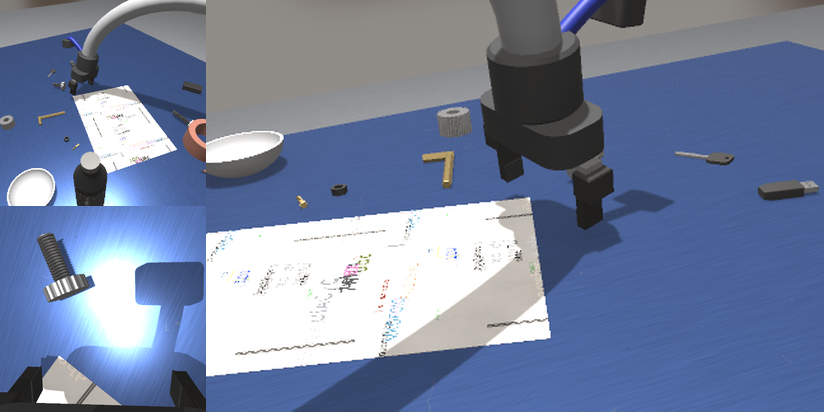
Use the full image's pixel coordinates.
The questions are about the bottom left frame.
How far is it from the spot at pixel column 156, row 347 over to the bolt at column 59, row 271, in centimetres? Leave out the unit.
8.4
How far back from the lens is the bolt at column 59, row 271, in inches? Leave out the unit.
5.0
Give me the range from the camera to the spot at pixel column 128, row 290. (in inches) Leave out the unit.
5.4
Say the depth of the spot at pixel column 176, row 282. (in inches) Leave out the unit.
5.2
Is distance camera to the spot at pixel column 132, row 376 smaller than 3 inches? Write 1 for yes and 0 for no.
0
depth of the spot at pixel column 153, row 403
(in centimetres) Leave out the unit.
14.3
